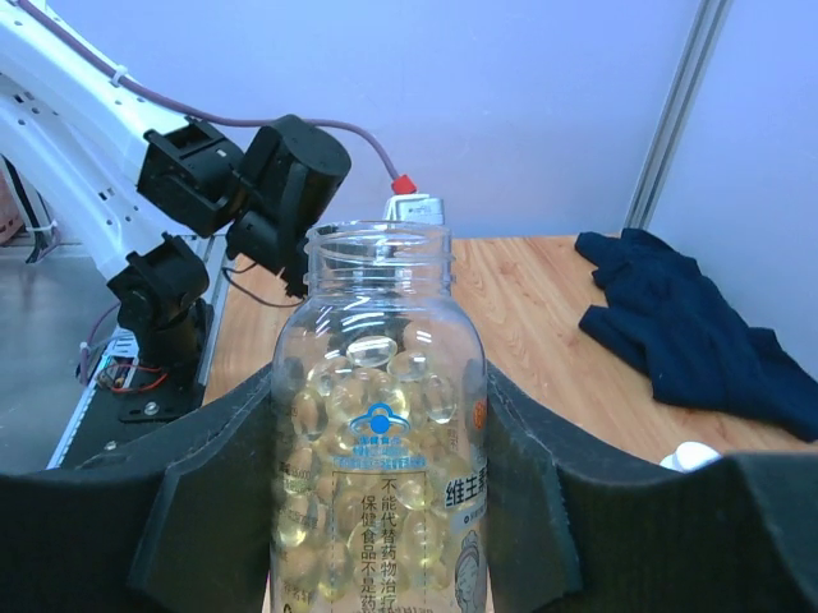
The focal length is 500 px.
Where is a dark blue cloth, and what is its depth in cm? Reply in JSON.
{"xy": [669, 322], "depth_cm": 65.2}
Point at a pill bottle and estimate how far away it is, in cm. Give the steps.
Position in the image: (378, 360)
Opposite edges: (276, 416), (486, 416)
Span in the image = 486 - 276 = 210 px
True span ~ 4.5 cm
Depth = focal length * true span / span in the image = 500 * 4.5 / 210 = 10.7 cm
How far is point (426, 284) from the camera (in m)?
0.11
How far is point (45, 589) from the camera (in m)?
0.05
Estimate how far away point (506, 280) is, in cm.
78.0
